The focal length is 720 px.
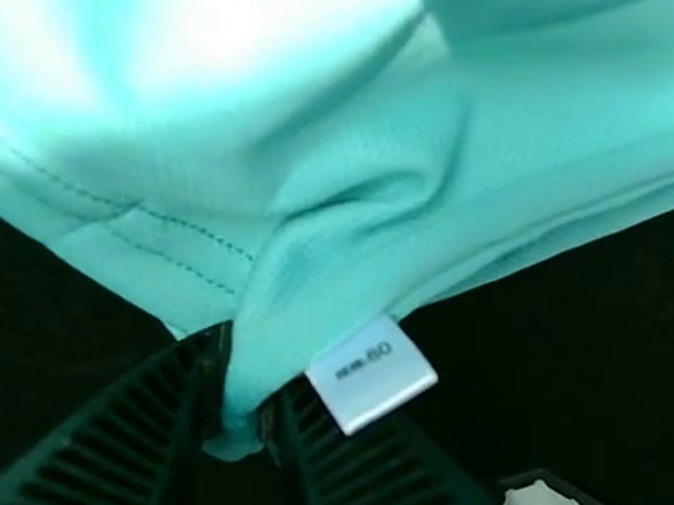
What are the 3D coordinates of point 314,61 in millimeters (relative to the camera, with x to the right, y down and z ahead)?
(-3, -29, 110)

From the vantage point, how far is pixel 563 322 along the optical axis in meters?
0.165

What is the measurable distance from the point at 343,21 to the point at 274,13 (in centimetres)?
1.0

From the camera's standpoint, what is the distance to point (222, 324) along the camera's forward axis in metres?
0.123

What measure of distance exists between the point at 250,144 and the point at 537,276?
7.2 cm

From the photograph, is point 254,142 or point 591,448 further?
point 591,448

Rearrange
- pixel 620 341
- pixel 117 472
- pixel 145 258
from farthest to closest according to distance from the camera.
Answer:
pixel 620 341 → pixel 145 258 → pixel 117 472

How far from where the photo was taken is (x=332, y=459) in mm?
96

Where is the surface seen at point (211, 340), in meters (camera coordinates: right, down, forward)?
(-0.021, 0.015, 0.120)

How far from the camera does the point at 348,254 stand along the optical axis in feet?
0.393

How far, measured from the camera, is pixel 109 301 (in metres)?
0.144

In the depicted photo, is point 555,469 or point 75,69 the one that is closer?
point 75,69

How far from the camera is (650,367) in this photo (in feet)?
0.581

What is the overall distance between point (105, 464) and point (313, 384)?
32 mm

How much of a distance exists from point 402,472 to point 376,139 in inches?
2.06

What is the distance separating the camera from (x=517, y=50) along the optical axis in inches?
4.67

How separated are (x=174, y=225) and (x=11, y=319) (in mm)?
47

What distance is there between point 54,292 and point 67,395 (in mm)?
29

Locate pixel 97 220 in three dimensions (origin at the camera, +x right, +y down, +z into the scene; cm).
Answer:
(-4.0, -0.5, 12.1)

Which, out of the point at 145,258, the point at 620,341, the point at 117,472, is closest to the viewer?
the point at 117,472

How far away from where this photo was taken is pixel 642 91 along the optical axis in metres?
0.122

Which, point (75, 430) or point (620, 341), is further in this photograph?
point (620, 341)

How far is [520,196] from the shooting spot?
12.4cm
